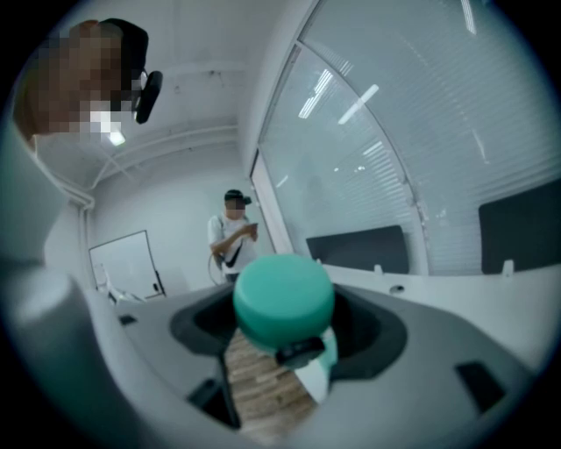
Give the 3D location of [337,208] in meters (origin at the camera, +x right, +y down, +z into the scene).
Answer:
(0.346, -0.076, 0.804)

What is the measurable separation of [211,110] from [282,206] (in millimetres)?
2439

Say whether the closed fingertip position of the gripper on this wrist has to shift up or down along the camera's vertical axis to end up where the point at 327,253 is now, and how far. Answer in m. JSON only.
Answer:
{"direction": "down", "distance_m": 0.207}

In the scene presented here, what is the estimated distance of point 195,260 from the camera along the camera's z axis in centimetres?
215.5

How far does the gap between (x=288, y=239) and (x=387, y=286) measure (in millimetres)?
1242

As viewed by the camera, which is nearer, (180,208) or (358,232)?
(358,232)

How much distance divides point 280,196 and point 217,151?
90.60 inches

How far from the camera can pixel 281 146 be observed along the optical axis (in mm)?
1190

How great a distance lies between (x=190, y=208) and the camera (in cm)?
227.4

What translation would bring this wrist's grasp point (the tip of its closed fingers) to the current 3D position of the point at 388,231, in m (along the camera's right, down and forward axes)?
(0.489, 0.001, 0.397)

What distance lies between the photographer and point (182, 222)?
218.3cm

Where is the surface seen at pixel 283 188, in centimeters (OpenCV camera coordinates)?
(0.6, -33.7, 139.1)

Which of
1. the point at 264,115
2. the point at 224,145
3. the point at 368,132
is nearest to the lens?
the point at 368,132

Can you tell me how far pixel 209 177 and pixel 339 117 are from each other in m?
2.691

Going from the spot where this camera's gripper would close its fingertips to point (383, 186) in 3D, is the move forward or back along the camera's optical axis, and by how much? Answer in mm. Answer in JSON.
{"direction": "forward", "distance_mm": 395}

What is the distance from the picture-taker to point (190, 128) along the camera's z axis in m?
2.076

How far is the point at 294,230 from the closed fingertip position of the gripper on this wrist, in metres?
1.326

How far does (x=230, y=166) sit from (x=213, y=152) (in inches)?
22.67

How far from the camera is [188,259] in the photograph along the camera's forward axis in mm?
2115

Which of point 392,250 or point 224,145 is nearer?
point 392,250

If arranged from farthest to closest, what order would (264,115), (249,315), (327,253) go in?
(264,115) → (327,253) → (249,315)

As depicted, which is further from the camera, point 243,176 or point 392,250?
point 243,176

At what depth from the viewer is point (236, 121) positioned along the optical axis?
94.98 inches

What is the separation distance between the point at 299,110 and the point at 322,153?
16.34 inches

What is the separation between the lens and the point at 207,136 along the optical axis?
237.4 centimetres

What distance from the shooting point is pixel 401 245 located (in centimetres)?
46.1

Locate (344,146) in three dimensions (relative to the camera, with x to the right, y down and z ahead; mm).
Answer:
(331, -403, 620)
